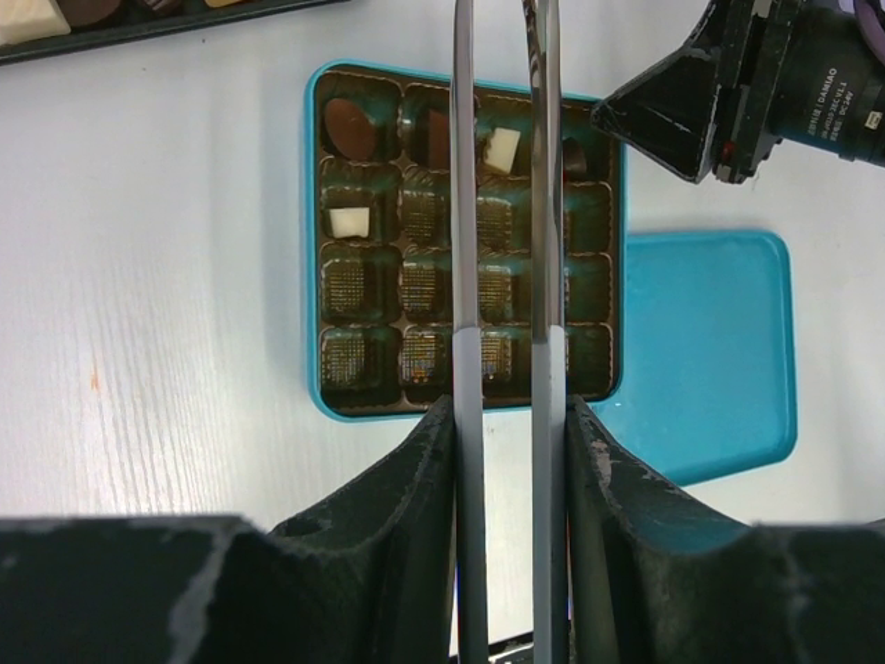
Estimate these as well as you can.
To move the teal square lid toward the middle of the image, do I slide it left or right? left
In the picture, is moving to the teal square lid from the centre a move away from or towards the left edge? away from
